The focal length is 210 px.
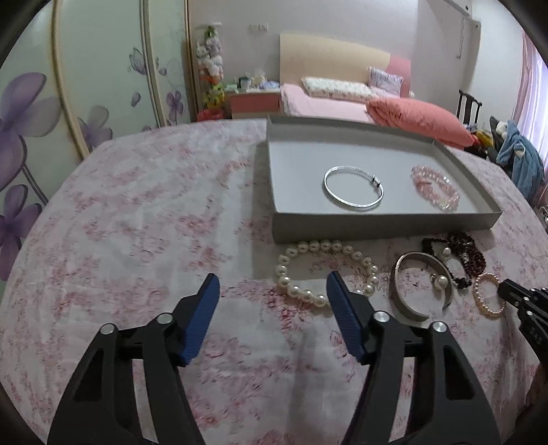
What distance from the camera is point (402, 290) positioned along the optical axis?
0.14 m

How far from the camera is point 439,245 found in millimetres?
168

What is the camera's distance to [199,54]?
53.85 inches

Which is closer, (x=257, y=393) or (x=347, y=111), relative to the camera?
(x=257, y=393)

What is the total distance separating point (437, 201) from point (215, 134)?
13.57 inches

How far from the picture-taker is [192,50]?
1398 mm

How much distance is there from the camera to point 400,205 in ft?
0.68

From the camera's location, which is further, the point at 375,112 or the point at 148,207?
the point at 375,112

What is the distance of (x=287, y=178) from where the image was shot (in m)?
0.23

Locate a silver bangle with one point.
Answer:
(353, 187)

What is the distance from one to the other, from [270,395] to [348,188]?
20.8cm

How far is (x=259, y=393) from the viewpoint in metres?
0.10

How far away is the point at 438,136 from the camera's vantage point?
0.93 m

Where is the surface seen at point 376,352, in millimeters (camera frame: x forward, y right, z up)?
(57, 36, -45)

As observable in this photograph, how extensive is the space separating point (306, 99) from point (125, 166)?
5.051 feet

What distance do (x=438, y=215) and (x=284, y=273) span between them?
15.1 cm

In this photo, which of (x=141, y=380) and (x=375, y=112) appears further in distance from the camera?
(x=375, y=112)

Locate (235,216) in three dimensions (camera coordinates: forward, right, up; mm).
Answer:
(192, -35, 6)
